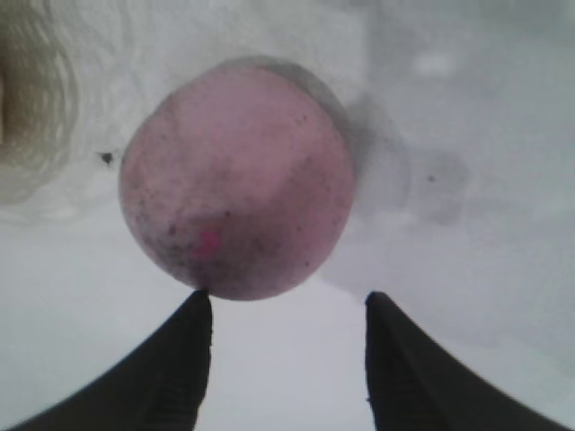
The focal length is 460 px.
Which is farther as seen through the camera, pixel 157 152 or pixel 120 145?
pixel 120 145

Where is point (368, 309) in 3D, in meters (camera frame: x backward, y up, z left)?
(-0.116, -0.026, -0.020)

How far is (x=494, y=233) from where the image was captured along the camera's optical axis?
132 millimetres

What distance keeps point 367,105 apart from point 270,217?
45mm

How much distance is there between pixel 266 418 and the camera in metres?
0.209

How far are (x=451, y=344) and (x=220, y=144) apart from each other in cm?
10.8

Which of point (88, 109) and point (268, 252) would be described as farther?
point (88, 109)

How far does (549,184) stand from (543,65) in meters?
0.031

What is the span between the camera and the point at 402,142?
12.6cm

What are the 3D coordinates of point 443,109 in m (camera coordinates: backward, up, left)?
(-0.120, 0.025, -0.039)

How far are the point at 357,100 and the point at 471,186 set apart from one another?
0.039 meters

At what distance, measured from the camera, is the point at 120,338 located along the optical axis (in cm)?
20.5

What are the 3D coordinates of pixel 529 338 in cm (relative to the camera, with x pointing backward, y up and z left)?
(-14.7, -4.2, -7.5)

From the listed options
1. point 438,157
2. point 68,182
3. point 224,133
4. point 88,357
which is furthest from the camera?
point 88,357

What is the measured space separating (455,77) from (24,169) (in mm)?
149

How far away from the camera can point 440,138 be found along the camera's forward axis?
4.85 inches

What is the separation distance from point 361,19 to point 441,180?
0.048m

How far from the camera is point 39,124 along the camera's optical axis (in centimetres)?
15.8

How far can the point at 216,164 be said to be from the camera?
0.097 meters

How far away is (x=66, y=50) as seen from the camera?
142 mm

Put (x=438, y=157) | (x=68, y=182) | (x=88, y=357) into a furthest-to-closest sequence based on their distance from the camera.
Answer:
(x=88, y=357) > (x=68, y=182) > (x=438, y=157)

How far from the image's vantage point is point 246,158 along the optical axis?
9.9cm

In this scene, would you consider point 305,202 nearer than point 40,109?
Yes
